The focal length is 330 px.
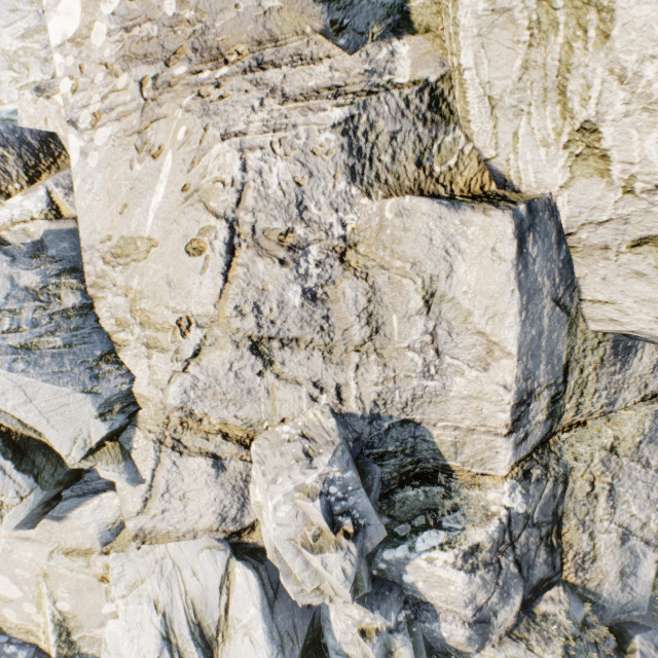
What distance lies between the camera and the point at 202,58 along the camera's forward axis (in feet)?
19.8

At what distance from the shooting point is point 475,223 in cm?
539

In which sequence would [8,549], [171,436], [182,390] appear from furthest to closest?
[8,549]
[171,436]
[182,390]

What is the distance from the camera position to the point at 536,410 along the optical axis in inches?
264

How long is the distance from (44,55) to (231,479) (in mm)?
12976

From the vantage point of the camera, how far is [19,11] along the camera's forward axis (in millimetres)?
9766

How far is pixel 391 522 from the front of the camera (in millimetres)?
7660

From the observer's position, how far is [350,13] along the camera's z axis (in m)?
5.31

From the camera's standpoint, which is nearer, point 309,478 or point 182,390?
point 309,478

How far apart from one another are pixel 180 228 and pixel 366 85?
4108mm

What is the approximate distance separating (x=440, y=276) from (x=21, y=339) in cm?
802

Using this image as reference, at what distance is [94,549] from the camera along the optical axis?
8.02 meters

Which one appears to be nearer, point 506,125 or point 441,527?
point 506,125

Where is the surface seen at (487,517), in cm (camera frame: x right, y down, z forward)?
(344, 409, 713)

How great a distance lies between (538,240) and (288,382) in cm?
512

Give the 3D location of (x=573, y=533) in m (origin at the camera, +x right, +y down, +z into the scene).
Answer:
(6.26, 5.23, 8.44)

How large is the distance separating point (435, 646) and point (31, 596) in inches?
409

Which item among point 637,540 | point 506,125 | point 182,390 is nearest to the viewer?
point 506,125

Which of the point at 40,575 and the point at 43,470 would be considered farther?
the point at 40,575

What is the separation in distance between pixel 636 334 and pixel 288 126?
25.0 feet

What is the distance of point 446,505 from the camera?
23.8 feet

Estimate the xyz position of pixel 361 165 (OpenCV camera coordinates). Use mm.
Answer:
(565, -2860, 5738)

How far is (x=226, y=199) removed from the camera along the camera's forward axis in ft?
18.9
